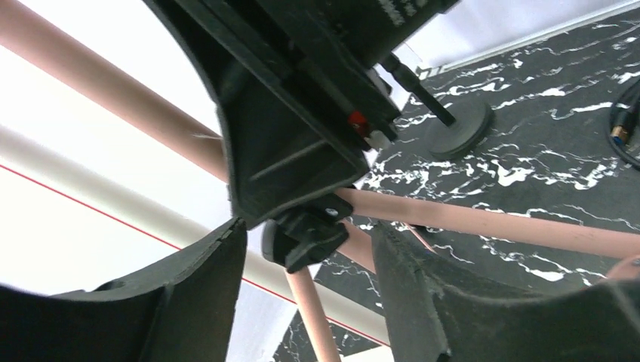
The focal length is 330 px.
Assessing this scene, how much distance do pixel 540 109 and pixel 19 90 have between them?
2.284 feet

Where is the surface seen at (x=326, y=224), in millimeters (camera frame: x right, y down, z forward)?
(6, 19, 159)

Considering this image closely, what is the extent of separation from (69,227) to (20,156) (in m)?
0.36

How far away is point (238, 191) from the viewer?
155 mm

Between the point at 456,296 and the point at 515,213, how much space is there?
0.36 metres

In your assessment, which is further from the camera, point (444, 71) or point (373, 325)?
point (444, 71)

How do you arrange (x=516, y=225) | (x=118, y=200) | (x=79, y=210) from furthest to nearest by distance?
1. (x=79, y=210)
2. (x=118, y=200)
3. (x=516, y=225)

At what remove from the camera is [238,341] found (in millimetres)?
572

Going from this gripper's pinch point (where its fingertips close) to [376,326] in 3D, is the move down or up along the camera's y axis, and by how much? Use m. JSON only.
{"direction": "down", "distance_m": 0.116}

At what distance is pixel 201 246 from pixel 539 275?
0.33m

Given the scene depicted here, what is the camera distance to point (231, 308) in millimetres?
124

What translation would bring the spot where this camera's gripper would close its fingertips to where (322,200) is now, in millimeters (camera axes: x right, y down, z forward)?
(6, -10, 10)

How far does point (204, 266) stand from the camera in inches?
3.66

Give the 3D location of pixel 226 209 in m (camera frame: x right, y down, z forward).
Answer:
(-0.153, 0.043, 0.565)

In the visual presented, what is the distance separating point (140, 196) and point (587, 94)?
0.47 metres

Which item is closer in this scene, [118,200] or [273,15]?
[273,15]

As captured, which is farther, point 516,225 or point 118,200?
point 118,200

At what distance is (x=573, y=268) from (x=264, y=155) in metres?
0.31

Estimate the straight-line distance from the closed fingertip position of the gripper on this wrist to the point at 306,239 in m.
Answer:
0.01

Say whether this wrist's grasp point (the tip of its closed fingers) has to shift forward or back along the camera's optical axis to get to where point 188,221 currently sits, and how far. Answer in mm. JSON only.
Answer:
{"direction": "forward", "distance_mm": 80}

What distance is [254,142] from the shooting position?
0.14 meters

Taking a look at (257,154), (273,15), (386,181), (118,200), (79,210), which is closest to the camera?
(273,15)

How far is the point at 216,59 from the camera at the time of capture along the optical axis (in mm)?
106

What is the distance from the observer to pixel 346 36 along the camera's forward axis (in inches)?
4.20

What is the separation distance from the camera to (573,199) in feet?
1.05

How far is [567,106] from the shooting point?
382 mm

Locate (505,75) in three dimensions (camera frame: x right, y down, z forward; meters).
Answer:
(0.293, -0.166, 0.495)
